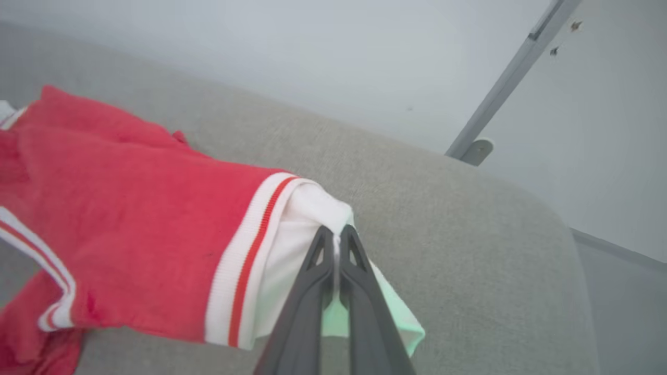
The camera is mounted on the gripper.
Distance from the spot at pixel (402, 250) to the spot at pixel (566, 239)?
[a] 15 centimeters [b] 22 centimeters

[b] 22 centimeters

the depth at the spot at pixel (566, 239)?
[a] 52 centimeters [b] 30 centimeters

[b] 30 centimeters

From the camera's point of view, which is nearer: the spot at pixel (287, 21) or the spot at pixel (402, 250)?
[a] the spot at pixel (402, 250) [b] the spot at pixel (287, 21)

[a] the spot at pixel (402, 250)

